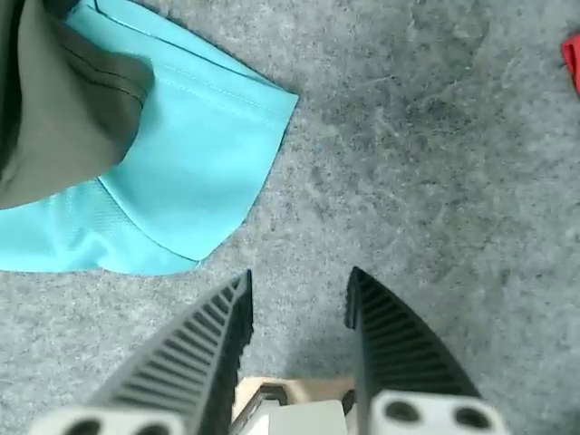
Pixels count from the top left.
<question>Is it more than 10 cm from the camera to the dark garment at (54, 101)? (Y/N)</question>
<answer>Y.</answer>
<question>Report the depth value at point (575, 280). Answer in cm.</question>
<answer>Around 23.4 cm.</answer>
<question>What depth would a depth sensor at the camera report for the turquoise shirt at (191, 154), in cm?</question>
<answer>Around 20.4 cm.</answer>
